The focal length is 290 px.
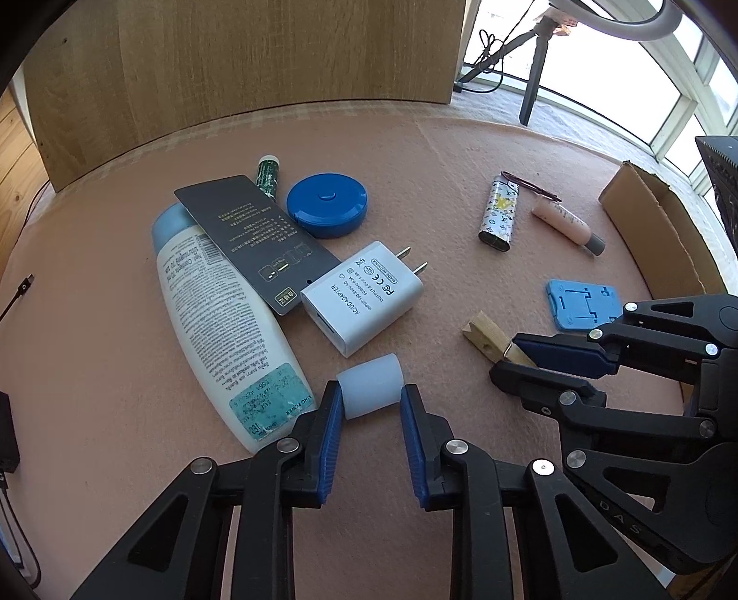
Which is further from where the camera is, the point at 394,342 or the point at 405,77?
the point at 405,77

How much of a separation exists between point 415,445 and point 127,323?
17.3 cm

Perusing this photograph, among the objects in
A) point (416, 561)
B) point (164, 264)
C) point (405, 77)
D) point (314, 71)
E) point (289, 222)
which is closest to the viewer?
point (416, 561)

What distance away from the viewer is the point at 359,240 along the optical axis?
170 millimetres

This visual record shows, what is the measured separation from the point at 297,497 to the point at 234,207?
145 millimetres

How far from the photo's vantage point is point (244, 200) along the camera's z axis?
0.15m

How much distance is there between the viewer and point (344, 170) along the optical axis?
202 millimetres

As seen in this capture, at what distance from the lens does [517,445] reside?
0.393 feet

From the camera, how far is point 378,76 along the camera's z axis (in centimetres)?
25.4

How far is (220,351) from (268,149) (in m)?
0.19

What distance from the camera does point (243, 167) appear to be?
0.20 m

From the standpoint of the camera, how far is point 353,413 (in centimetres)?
11.7

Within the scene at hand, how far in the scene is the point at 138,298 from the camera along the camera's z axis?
13.9 centimetres

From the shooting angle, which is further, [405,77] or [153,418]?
[405,77]

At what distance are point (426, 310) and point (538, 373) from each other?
0.07m

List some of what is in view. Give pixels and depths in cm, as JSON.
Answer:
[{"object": "blue round case", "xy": [327, 206], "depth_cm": 16.3}, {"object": "white lotion bottle", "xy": [221, 323], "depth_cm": 11.1}, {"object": "green tube", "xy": [268, 176], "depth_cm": 17.2}, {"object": "white AC adapter", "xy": [364, 298], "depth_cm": 12.6}, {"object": "small white plastic cap", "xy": [371, 387], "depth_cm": 11.8}, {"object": "dark card", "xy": [256, 239], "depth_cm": 14.2}]

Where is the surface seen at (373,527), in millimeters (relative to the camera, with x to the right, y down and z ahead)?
(2, 100, 99)

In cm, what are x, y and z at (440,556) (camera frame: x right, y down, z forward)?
(3.3, 11.9, 9.2)
